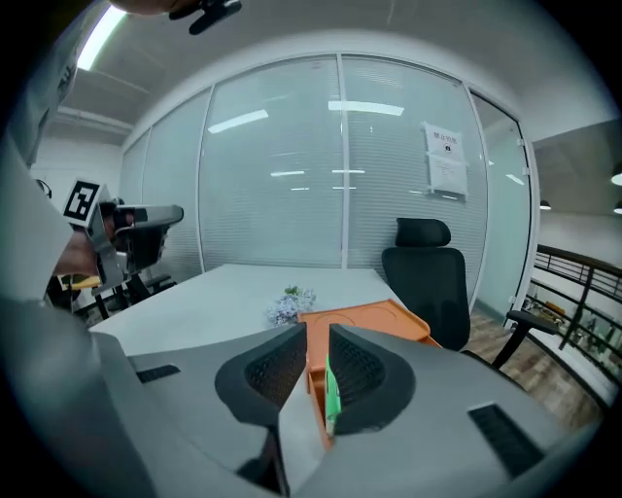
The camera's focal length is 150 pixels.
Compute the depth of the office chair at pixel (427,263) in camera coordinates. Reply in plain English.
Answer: The depth is 62.0 cm.
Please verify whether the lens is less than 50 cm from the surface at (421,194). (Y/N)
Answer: N
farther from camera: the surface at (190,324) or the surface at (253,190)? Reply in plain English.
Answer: It's the surface at (253,190).
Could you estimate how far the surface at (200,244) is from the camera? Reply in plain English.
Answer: Roughly 101.6 cm from the viewpoint.
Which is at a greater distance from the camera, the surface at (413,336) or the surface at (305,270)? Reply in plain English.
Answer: That would be the surface at (305,270).
